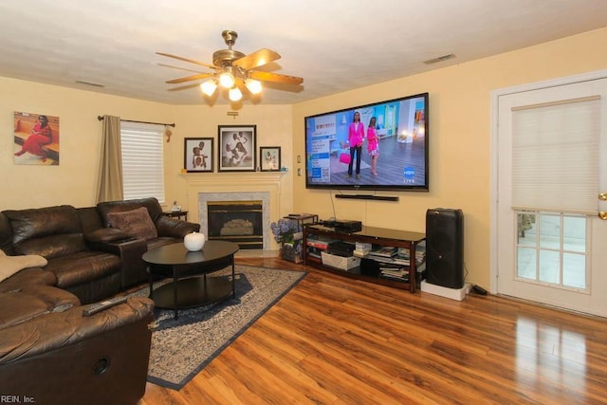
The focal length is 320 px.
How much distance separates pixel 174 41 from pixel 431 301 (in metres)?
3.43

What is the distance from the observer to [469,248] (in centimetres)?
348

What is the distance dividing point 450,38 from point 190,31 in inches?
87.9

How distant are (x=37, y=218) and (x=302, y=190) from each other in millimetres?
3388

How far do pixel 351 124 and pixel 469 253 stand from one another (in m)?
2.14

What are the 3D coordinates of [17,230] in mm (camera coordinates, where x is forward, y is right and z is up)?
(3287, -2963, -285)

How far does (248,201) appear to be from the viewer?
5309 mm

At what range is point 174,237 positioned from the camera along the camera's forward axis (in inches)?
167

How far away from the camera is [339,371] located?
6.84ft

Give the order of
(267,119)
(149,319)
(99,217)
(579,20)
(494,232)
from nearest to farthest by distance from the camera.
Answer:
1. (149,319)
2. (579,20)
3. (494,232)
4. (99,217)
5. (267,119)

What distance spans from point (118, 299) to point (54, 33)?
7.86 ft

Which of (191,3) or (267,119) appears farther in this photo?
(267,119)

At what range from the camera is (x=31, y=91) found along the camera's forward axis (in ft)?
12.6

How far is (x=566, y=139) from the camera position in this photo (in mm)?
2854

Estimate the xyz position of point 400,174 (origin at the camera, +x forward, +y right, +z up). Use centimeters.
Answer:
(385, 118, 35)

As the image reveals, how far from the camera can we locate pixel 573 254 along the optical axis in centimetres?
288

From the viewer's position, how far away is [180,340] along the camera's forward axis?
8.11ft

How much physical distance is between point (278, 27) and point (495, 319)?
3076mm

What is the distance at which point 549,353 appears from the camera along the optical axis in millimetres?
2236

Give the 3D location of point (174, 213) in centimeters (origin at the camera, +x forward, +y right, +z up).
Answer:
(484, -197, -17)

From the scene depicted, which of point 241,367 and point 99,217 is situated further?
point 99,217

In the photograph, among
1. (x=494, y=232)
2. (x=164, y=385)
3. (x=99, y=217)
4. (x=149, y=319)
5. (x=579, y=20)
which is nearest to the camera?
(x=149, y=319)

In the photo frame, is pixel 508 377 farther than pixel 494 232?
No
